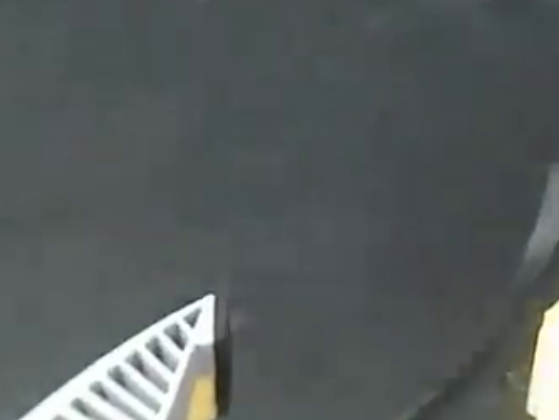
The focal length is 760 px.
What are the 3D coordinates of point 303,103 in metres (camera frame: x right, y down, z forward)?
(0.009, -0.039, 0.279)

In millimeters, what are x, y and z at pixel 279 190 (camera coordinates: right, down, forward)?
(0, -7, 265)

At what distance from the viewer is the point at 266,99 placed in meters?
0.284

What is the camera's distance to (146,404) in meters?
0.101

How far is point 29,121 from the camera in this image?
0.999ft

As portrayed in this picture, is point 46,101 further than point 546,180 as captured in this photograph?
Yes

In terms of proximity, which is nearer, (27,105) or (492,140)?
(492,140)

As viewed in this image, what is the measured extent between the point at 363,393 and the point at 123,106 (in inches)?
5.72

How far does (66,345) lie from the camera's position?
10.12 inches

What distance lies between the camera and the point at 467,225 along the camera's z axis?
0.245 meters

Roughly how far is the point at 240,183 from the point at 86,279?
0.063m

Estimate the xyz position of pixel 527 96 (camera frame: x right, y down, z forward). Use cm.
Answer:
(8.5, -3.9, 26.1)

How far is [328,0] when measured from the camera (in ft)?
0.981

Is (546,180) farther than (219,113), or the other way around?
(219,113)

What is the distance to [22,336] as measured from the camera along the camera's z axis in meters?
0.262

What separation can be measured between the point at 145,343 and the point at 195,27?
219 millimetres

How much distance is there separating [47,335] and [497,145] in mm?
164

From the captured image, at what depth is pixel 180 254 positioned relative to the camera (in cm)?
26.3

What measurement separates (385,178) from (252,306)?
62mm

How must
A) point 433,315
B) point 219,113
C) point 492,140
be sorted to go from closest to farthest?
point 433,315 < point 492,140 < point 219,113

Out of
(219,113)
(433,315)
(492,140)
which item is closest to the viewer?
(433,315)

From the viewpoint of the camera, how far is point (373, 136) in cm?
26.7
